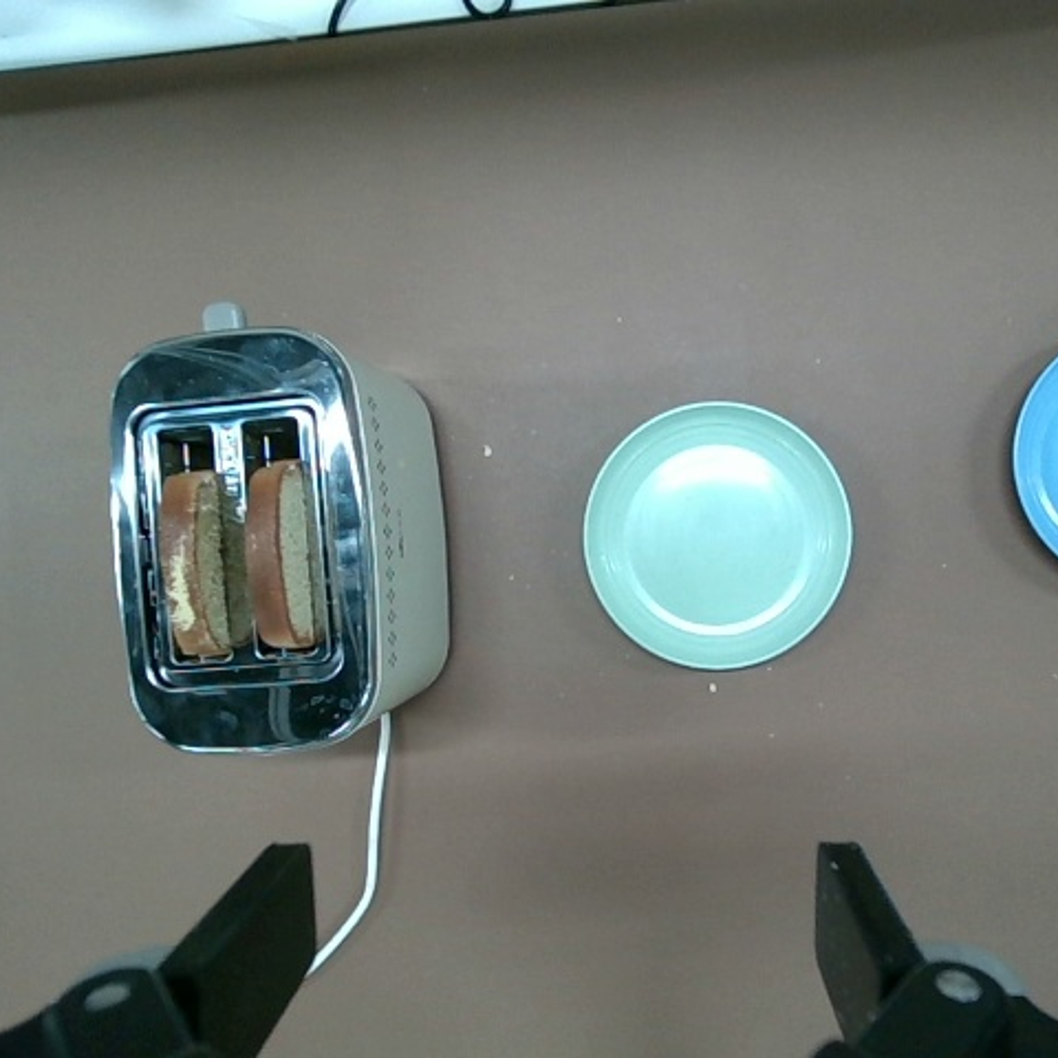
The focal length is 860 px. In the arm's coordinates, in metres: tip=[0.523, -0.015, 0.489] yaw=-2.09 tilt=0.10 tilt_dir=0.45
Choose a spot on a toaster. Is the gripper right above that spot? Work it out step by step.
Toaster: at (234, 397)
Spot straight below the gripper: (663, 599)
Gap right in the picture ~ -0.239 m
Gap up in the picture ~ 0.138 m
Picture right, in the arm's axes = (cos(yaw), sin(yaw)) = (cos(-2.09), sin(-2.09)) = (-0.496, -0.868)
Picture up, in the arm's axes = (-sin(yaw), cos(yaw)) = (0.868, -0.496)
Move = gap right * picture right + gap up * picture up = -0.239 * (-0.496, -0.868) + 0.138 * (0.868, -0.496) = (0.238, 0.139) m
New position = tip + move = (0.523, -0.015) + (0.238, 0.139) = (0.761, 0.124) m
Distance to move = sqrt(0.238**2 + 0.139**2) = 0.276 m
Lined up (within 0.02 m)? 0.276 >= 0.02, so no
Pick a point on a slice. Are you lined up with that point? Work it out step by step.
Slice: at (285, 578)
Spot straight below the gripper: (663, 599)
Gap right in the picture ~ -0.194 m
Gap up in the picture ~ 0.035 m
Picture right, in the arm's axes = (cos(yaw), sin(yaw)) = (cos(-2.09), sin(-2.09)) = (-0.496, -0.868)
Picture up, in the arm's axes = (-sin(yaw), cos(yaw)) = (0.868, -0.496)
Move = gap right * picture right + gap up * picture up = -0.194 * (-0.496, -0.868) + 0.035 * (0.868, -0.496) = (0.127, 0.151) m
New position = tip + move = (0.523, -0.015) + (0.127, 0.151) = (0.650, 0.136) m
Distance to move = sqrt(0.127**2 + 0.151**2) = 0.197 m
Lined up (within 0.02 m)? 0.197 >= 0.02, so no
